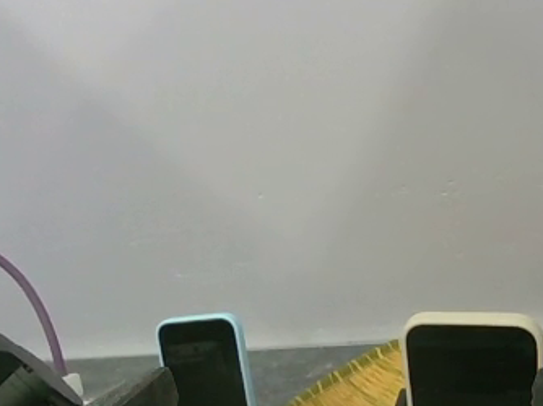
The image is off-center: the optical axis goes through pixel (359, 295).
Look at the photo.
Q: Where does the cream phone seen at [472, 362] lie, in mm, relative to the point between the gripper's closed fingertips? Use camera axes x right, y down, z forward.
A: [62, 15, 190]
